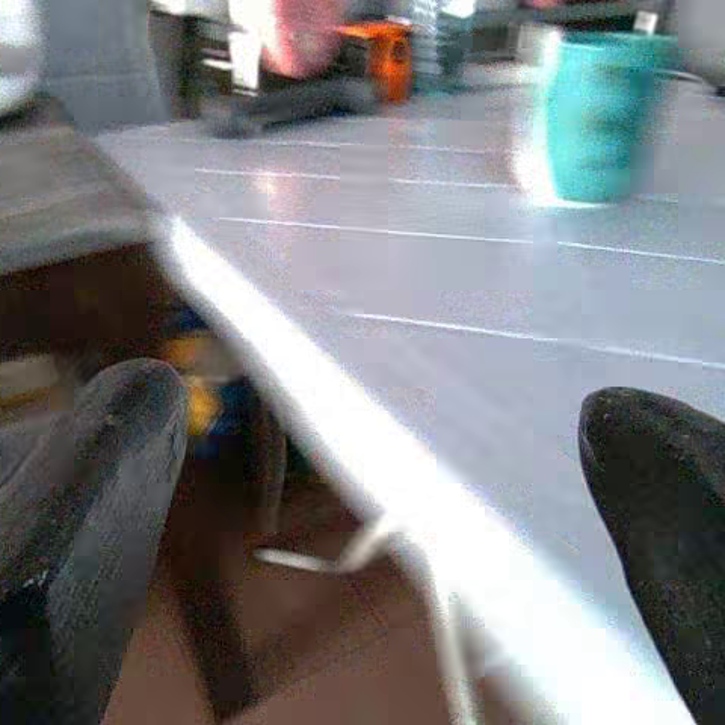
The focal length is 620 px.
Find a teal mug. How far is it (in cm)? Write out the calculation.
Pixel: (600, 76)
Edges: (538, 107), (650, 123)
Span in pixels = √((650 − 538)² + (123 − 107)²) = 113 px
Physical span ≈ 6.5 cm
Distance = focal length × physical span ÷ span in pixels = 620 × 6.5 ÷ 113 = 35.7 cm
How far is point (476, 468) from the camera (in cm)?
19.8
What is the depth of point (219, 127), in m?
0.60
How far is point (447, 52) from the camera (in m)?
0.72
